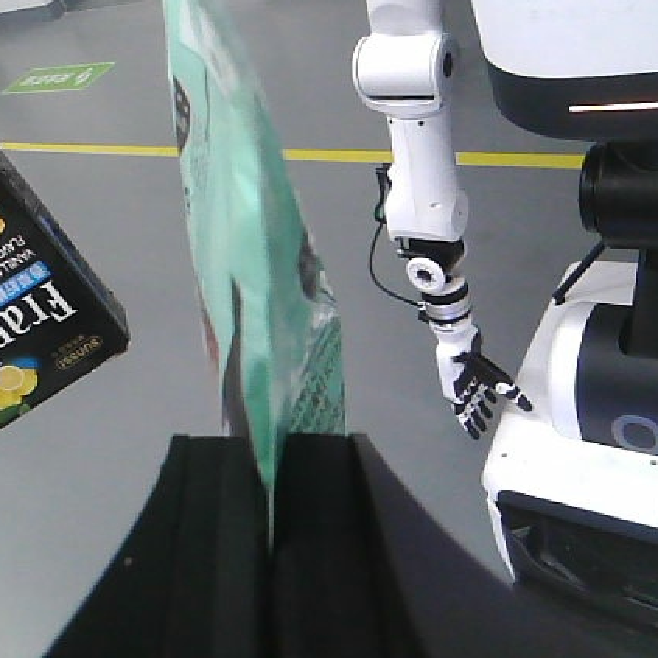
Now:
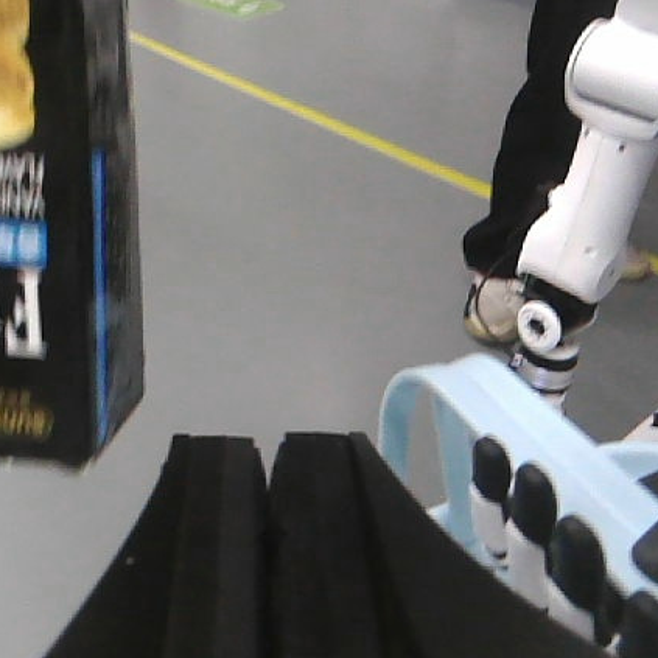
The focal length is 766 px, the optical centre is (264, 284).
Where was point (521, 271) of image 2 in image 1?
[393, 237]
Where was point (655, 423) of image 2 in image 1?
[558, 302]
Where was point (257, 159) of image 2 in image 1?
[152, 213]
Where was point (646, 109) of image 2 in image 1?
[424, 91]
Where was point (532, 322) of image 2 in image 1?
[420, 273]
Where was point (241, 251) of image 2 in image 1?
[174, 301]
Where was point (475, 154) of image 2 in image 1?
[337, 129]
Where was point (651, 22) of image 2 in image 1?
[398, 27]
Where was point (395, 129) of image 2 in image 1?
hidden
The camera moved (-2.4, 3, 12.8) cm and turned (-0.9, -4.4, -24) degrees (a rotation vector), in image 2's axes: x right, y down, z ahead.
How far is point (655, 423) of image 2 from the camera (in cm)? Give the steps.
In image 1: (558, 302)
Lens distortion: small
With the camera's turn undone = (558, 302) rotated by (0.9, 4.4, 24) degrees = (594, 425)
Parallax in x = 594 - 655 = -61 px
Pixels from centre = 594 - 264 = 330 px
Depth = (focal length × move right - pixels from centre × move ahead) / parallax = (766 × (-2.4) - 330 × 12.8) / (-61) = (-1838.4 - 4224) / (-61) = -6062.4 / (-61) = 99.4 cm
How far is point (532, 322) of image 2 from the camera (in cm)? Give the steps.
In image 1: (420, 273)
Lens distortion: small
With the camera's turn undone = (420, 273) rotated by (0.9, 4.4, 24) degrees = (474, 339)
Parallax in x = 474 - 532 = -58 px
Pixels from centre = 474 - 264 = 210 px
Depth = (focal length × move right - pixels from centre × move ahead) / parallax = (766 × (-2.4) - 210 × 12.8) / (-58) = (-1838.4 - 2688) / (-58) = -4526.4 / (-58) = 78.0 cm
